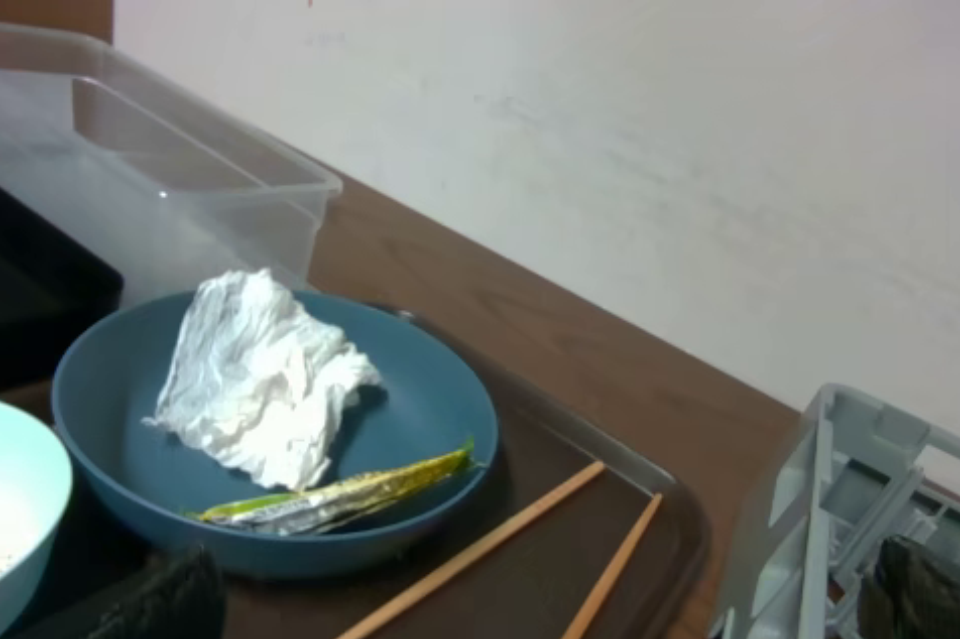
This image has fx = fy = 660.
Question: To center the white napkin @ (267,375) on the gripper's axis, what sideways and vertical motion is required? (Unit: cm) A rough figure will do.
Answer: Move 15 centimetres to the left and 8 centimetres down.

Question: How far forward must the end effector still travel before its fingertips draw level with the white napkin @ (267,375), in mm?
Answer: The white napkin @ (267,375): 245 millimetres.

